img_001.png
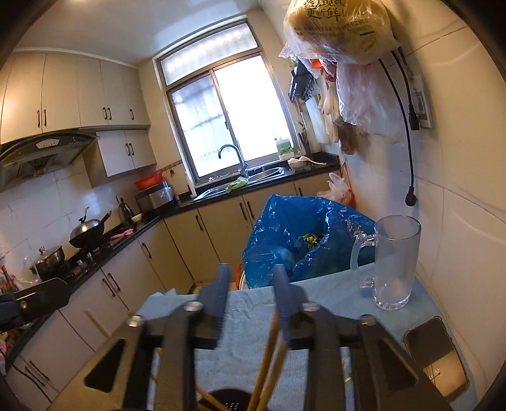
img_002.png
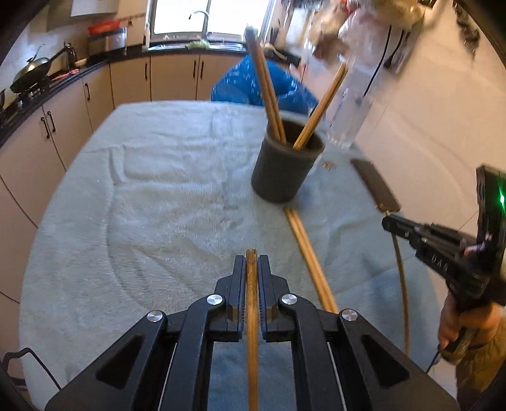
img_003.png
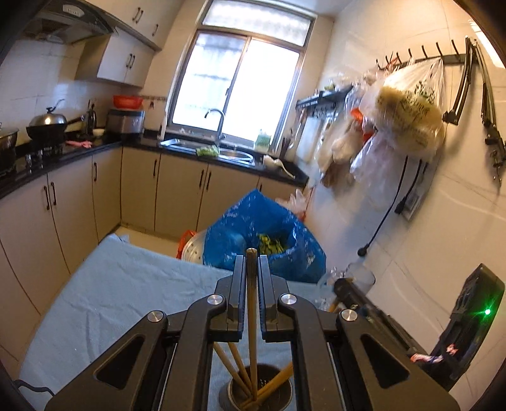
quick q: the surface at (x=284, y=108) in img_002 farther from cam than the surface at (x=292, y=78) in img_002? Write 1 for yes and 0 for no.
0
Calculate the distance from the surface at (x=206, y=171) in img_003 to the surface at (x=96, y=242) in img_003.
Close to 100.7 cm.
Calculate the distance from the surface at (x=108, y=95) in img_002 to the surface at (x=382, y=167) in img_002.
The distance is about 176.7 cm.
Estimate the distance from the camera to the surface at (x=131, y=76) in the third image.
115.6 cm, roughly.
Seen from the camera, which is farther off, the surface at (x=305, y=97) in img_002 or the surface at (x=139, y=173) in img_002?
The farther one is the surface at (x=305, y=97) in img_002.
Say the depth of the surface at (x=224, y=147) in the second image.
That's 34.5 cm.
